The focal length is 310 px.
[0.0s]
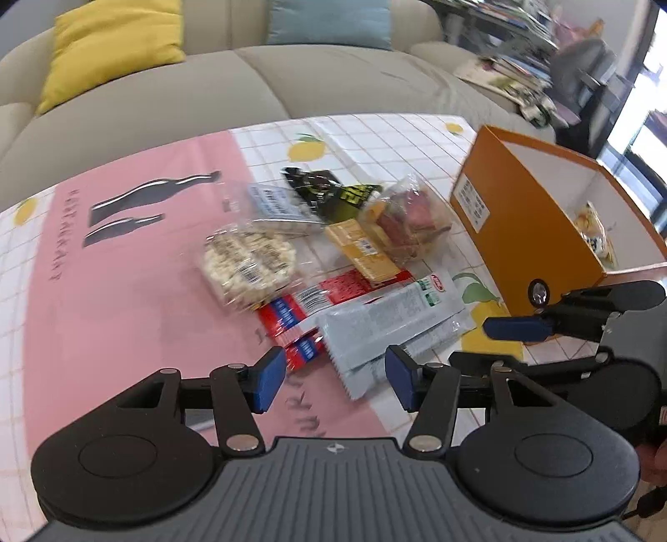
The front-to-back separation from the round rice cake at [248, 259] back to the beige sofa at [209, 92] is 25.3 cm.
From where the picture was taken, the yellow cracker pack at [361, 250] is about 26.1 cm away.
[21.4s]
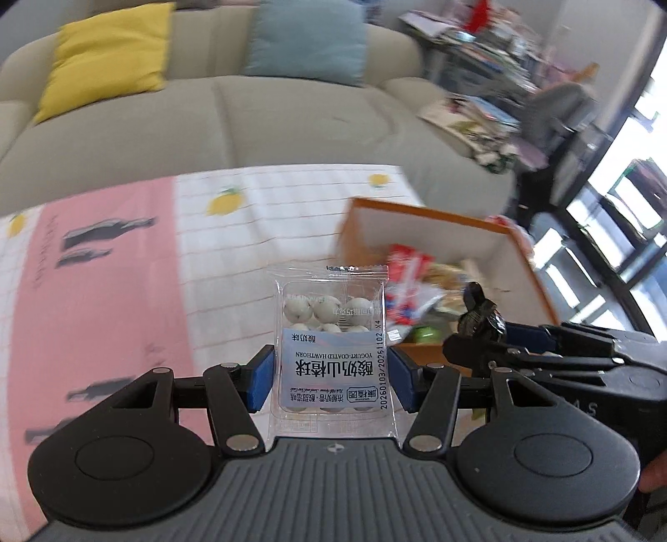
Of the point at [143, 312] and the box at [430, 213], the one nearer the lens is the point at [143, 312].
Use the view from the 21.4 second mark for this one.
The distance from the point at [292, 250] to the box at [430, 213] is 20.8 cm.
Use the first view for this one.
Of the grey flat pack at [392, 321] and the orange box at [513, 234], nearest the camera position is the grey flat pack.
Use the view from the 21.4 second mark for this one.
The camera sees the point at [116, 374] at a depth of 28.0 cm.
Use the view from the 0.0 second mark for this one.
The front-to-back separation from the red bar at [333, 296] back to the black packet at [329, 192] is 5.4 cm.
